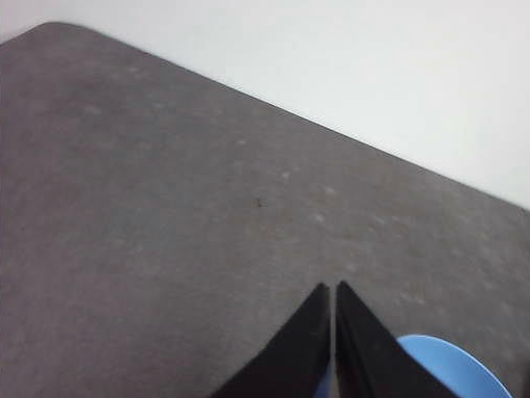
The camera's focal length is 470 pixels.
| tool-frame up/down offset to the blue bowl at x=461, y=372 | Down by 219mm. |
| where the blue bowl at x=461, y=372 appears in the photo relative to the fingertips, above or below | Below. |
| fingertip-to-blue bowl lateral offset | Right by 107mm. |
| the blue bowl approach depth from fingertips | 214mm. |
